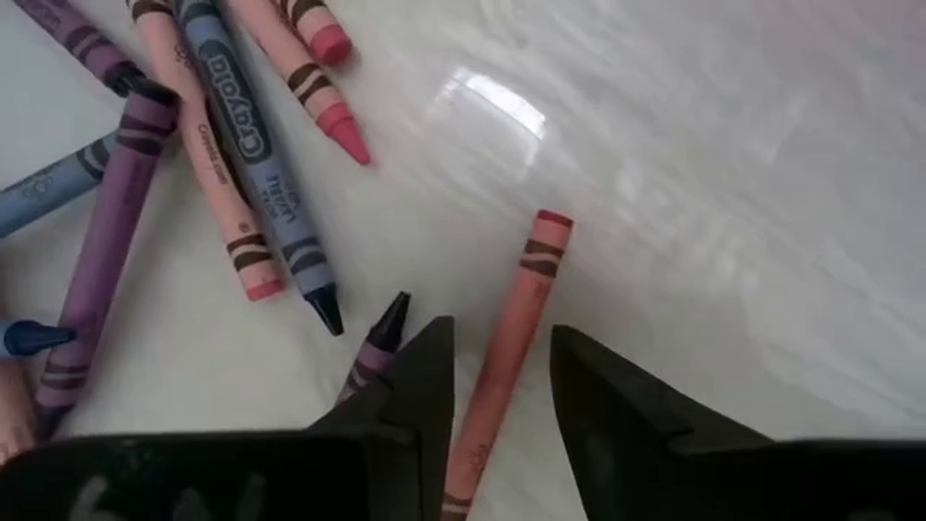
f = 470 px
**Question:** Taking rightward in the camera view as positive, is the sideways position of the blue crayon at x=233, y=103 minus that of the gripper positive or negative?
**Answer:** negative

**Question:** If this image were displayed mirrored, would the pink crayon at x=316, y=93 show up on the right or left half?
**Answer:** right

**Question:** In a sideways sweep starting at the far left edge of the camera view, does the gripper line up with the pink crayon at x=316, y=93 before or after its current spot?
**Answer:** before

